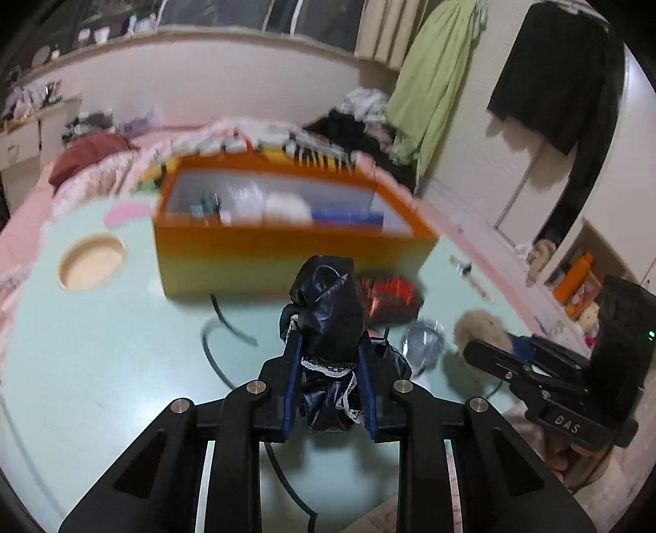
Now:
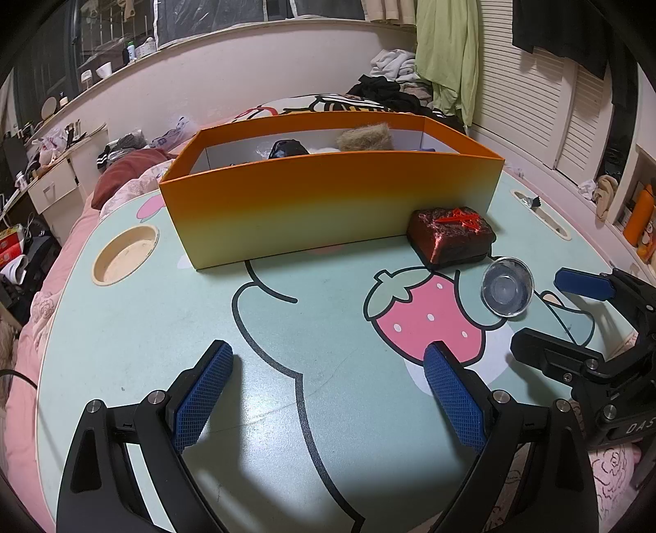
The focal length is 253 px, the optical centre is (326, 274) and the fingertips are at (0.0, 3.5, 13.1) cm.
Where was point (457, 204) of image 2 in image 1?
[394, 272]
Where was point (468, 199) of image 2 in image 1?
[404, 267]
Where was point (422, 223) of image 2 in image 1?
[364, 287]
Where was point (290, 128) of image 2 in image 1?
[261, 170]
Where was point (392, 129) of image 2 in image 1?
[349, 190]
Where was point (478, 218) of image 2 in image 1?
[410, 288]
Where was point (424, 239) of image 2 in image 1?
[363, 301]
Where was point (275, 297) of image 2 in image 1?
[239, 337]
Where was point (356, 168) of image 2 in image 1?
[317, 240]
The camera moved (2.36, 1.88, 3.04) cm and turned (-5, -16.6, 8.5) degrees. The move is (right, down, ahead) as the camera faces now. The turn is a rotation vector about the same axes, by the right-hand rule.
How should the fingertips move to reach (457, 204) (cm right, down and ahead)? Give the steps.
Same point in image 1: (394, 272)
Lens distortion: too large to triangulate
Depth by eye ≈ 17.0 cm
Right of the camera ≈ 10.0 cm
Down from the camera ≈ -5.4 cm
Offset = (right, down, depth) − fingertips = (10.0, -5.4, 17.0) − (0.0, 3.5, 13.1) = (10.0, -8.9, 3.9) cm
If I closed now, would that point be between the fingertips? no
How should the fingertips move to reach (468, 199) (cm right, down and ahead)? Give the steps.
Same point in image 1: (404, 267)
Lens distortion: too large to triangulate
Depth by eye ≈ 16.9 cm
Right of the camera ≈ 11.1 cm
Down from the camera ≈ -5.8 cm
Offset = (right, down, depth) − fingertips = (11.1, -5.8, 16.9) − (0.0, 3.5, 13.1) = (11.1, -9.3, 3.8) cm
If I closed now, would that point be between the fingertips? no
